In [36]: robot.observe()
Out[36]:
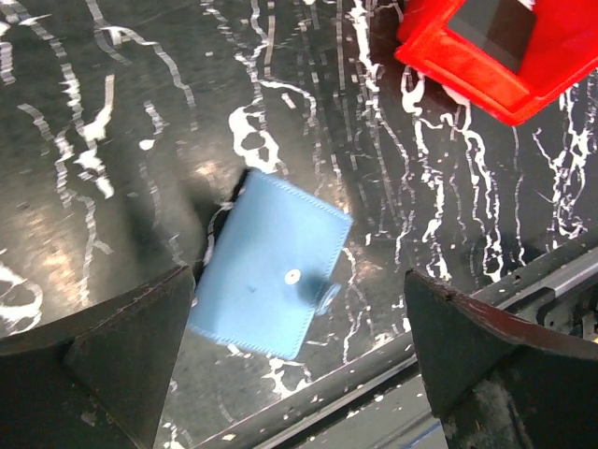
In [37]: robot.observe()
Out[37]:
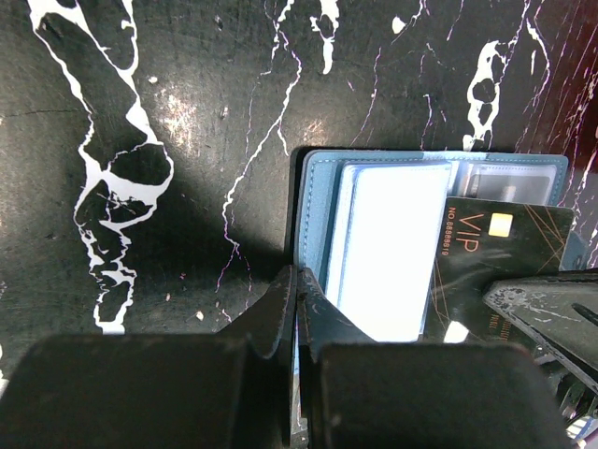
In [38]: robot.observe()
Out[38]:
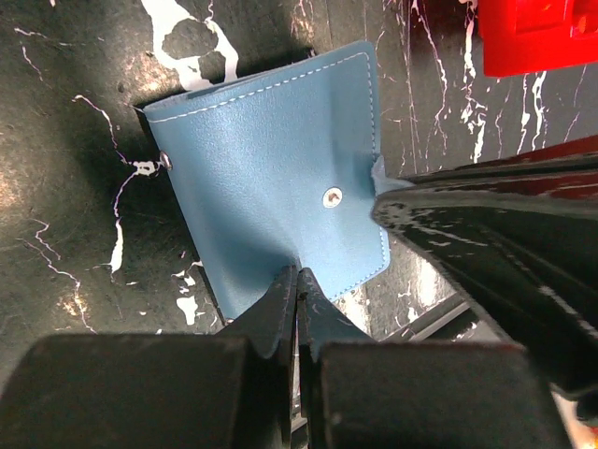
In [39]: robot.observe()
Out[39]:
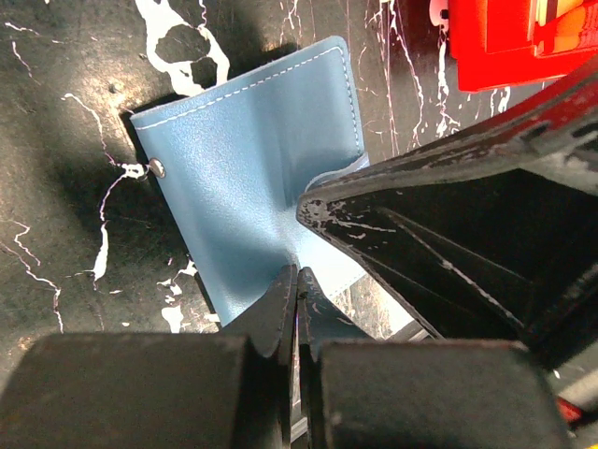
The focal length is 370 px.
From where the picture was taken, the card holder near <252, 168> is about 0.12 meters away.
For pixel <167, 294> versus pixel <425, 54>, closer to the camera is pixel <167, 294>.
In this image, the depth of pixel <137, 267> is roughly 0.13 meters.
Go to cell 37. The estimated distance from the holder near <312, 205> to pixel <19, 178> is 0.09 meters.
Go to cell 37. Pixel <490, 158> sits 0.18 meters from the camera.
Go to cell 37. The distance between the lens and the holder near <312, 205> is 0.14 meters.
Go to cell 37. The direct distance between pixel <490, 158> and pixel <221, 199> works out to 0.14 meters.
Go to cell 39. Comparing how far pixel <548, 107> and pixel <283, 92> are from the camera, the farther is pixel <283, 92>.
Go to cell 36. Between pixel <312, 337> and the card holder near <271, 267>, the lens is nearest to the card holder near <271, 267>.
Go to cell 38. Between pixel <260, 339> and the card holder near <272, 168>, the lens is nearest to pixel <260, 339>.
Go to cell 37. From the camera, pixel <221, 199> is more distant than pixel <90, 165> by 0.02 meters.
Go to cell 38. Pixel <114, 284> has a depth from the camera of 0.13 meters.
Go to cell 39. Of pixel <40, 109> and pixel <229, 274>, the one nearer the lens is pixel <40, 109>.
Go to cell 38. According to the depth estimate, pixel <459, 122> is 0.19 meters from the camera.
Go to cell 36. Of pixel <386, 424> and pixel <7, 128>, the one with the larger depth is pixel <386, 424>.
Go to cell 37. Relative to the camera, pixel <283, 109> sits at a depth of 0.13 meters.
